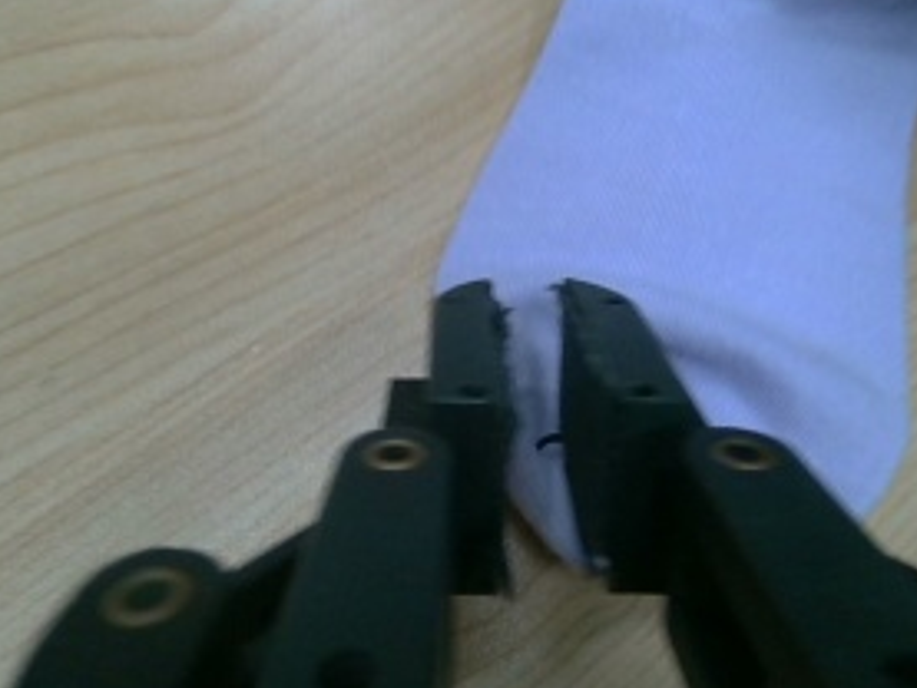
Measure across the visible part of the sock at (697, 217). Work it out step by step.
Physical size ≈ 8.4 cm
Edges: (480, 177), (906, 257)
Size in pixels = √((906 - 480)² + (257 - 177)²) = 433 px
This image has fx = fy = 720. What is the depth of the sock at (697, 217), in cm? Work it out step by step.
Distance = focal length × physical size / size in pixels = 720 × 8.4 / 433 = 14.0 cm
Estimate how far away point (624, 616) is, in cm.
10.3
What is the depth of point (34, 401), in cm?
11.1
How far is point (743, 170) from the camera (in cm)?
14.4
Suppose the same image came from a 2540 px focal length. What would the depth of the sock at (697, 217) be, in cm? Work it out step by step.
Distance = focal length × physical size / size in pixels = 2540 × 8.4 / 433 = 49.3 cm
